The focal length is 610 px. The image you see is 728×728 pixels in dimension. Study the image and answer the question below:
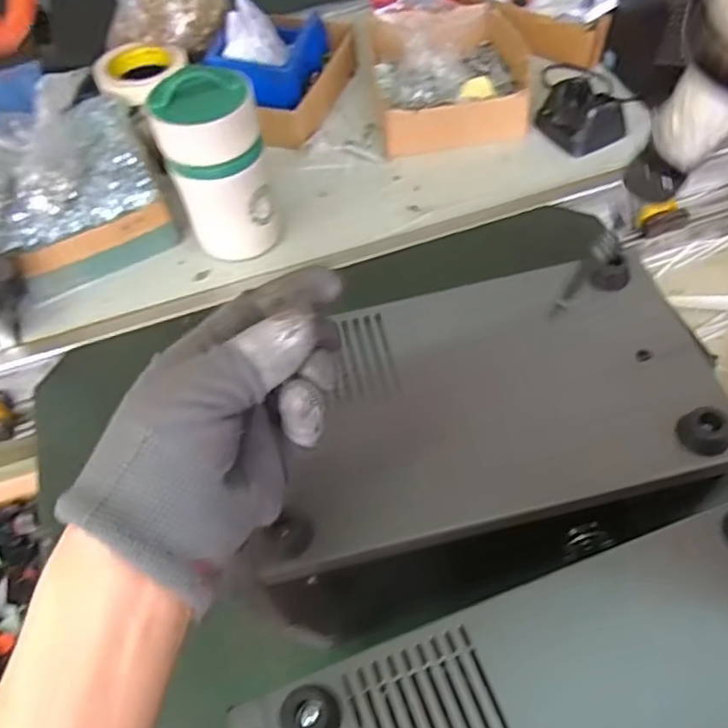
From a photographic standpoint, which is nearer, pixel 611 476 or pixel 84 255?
pixel 611 476

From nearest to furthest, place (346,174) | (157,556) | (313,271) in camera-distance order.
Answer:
(157,556), (313,271), (346,174)

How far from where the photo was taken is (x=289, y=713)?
0.238 m

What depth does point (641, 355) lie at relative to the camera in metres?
0.343

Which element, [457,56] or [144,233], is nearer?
[144,233]

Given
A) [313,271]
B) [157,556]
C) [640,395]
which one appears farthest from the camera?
[640,395]

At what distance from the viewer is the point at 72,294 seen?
678 millimetres

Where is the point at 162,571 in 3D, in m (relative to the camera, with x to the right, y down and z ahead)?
(-0.069, 0.072, 0.206)

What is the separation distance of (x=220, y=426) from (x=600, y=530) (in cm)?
27.1

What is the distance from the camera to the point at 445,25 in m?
0.851

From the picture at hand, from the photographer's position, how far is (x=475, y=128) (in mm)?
762

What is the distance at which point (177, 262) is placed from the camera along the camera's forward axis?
0.701 m

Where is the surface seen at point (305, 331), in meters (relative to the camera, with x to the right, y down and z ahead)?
(-0.021, -0.011, 0.236)

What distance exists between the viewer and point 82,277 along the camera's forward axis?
2.228 feet

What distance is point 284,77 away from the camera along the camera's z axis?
0.777 m

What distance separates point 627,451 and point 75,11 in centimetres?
119.7

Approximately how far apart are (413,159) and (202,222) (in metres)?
0.266

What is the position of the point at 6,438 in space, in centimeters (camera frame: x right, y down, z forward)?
(-35.7, 7.9, 62.6)

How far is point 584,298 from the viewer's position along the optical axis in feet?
1.196

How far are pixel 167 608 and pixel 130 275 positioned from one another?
54.8 centimetres

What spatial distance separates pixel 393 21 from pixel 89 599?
85.1cm

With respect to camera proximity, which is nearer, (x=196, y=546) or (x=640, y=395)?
(x=196, y=546)

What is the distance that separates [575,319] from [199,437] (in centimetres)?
24.0
